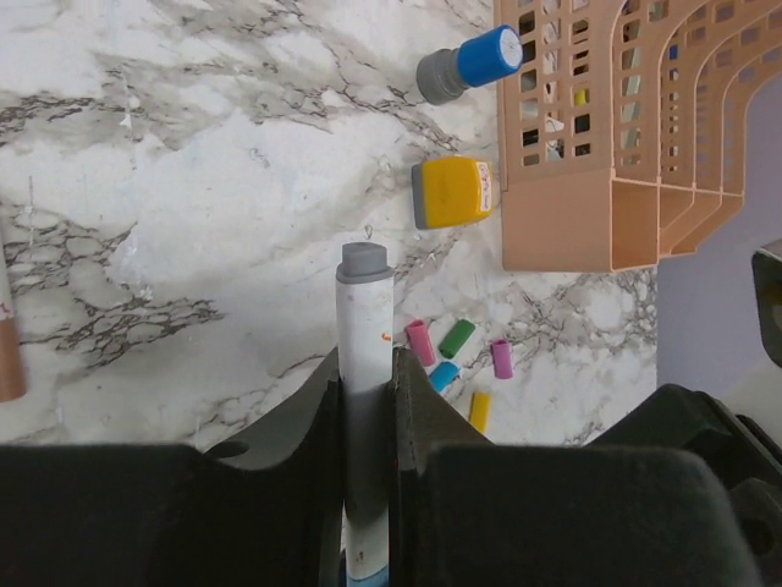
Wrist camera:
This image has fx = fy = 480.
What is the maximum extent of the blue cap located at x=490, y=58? about 1.5in
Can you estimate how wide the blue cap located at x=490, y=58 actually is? about 1.0in
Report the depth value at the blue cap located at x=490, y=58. about 10.9in
